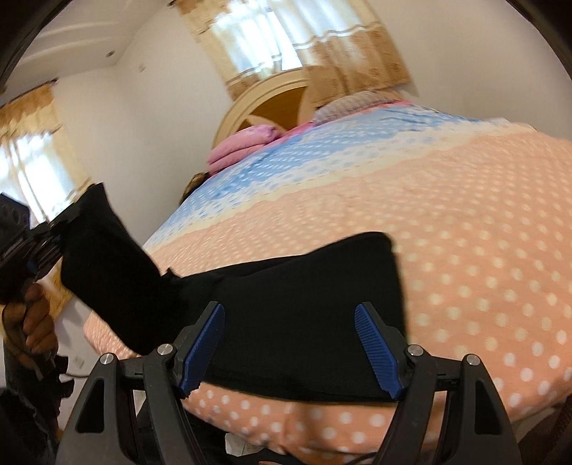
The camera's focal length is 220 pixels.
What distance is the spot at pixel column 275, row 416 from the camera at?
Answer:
It's 13.8 centimeters away.
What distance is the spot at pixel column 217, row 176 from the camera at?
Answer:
It's 149.1 centimeters away.
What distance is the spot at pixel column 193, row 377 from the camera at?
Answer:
It's 6.5 centimeters away.
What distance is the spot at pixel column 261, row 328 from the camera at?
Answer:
It's 19.0 centimeters away.
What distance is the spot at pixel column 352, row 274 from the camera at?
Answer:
It's 18.2 centimeters away.
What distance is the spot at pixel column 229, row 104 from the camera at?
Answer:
It's 174.5 centimeters away.
